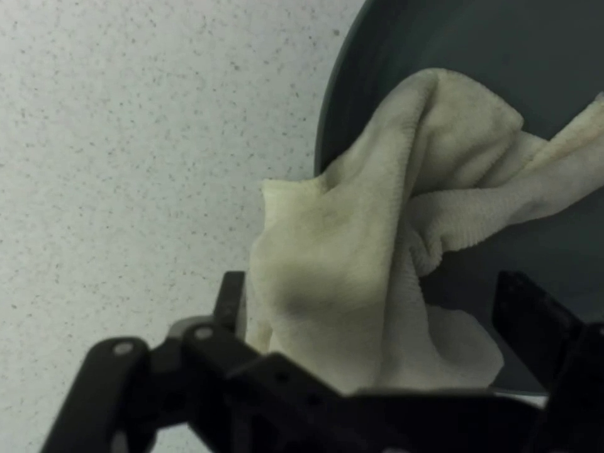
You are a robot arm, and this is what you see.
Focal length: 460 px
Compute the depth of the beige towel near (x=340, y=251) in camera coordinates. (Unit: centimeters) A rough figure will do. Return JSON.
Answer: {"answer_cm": 17}
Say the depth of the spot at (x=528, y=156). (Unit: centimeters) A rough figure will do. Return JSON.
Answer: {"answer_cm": 23}
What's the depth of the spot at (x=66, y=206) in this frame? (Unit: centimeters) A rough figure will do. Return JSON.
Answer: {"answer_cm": 24}
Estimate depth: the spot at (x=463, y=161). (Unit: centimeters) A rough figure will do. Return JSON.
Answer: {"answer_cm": 21}
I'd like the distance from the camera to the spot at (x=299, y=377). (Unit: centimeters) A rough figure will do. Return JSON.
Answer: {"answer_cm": 9}
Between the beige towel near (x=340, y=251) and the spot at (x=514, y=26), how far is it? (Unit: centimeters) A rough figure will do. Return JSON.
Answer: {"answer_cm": 13}
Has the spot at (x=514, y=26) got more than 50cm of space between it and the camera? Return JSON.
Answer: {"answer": false}
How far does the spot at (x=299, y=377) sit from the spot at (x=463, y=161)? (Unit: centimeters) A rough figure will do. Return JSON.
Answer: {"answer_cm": 15}
